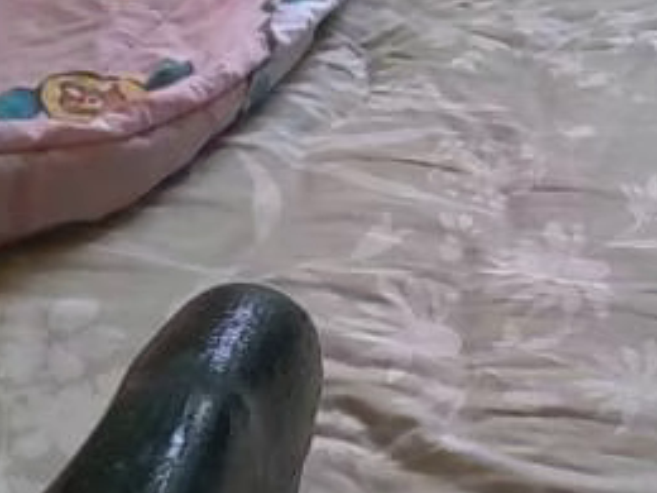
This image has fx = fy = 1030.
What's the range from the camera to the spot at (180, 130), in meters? 0.709 meters.
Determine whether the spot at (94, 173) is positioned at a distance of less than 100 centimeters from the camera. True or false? True.
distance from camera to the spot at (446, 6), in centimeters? 91.3 centimeters.
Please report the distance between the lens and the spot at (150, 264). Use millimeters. 653 millimeters.
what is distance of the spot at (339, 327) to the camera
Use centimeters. 59.5 centimeters.
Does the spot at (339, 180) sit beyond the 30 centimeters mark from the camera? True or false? True.
